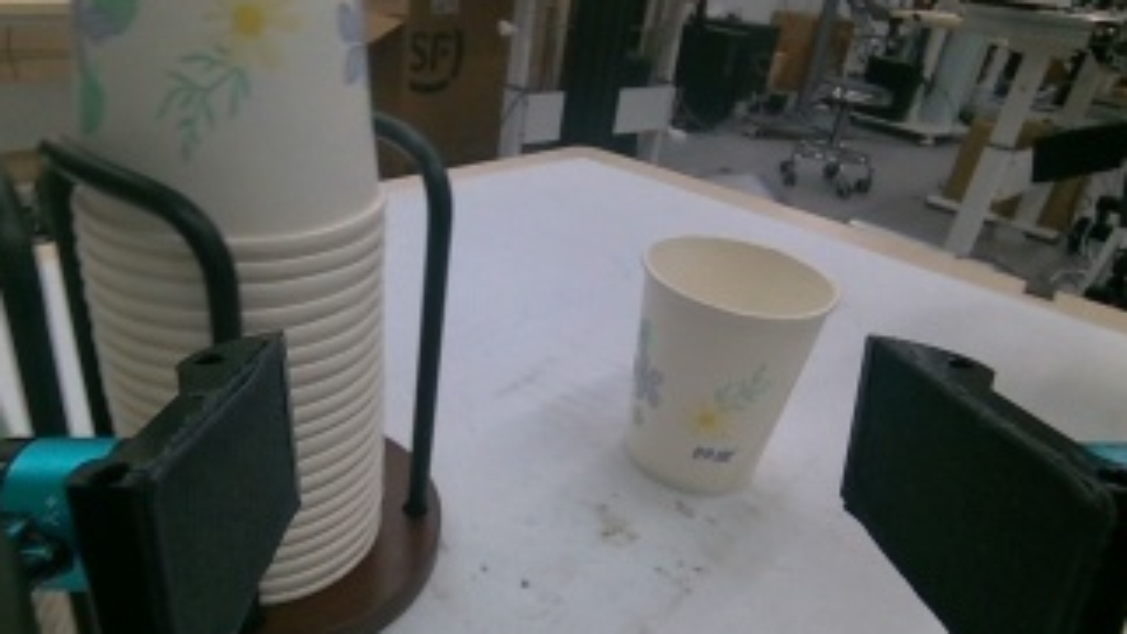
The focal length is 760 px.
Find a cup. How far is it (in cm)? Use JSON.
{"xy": [726, 383], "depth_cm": 25.8}
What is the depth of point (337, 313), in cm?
17.8
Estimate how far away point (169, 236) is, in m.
0.154
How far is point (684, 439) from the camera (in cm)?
27.7
